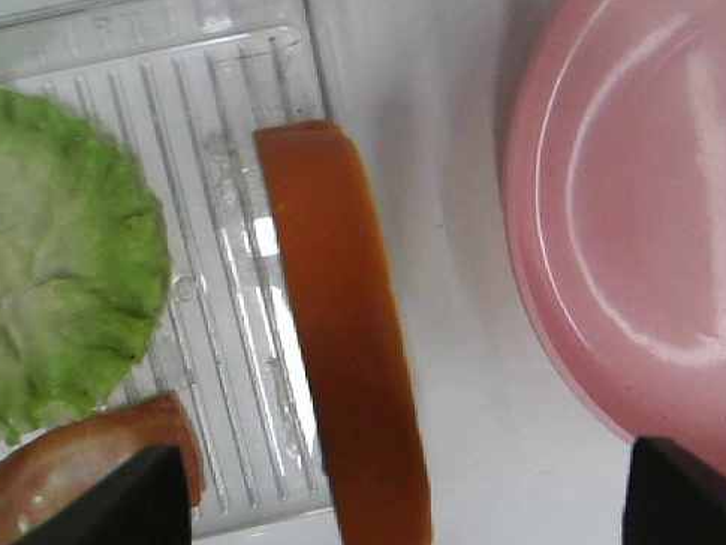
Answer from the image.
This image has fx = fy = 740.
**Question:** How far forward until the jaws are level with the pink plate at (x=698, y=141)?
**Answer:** approx. 15.7 centimeters

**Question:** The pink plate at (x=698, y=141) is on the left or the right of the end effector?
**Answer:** right

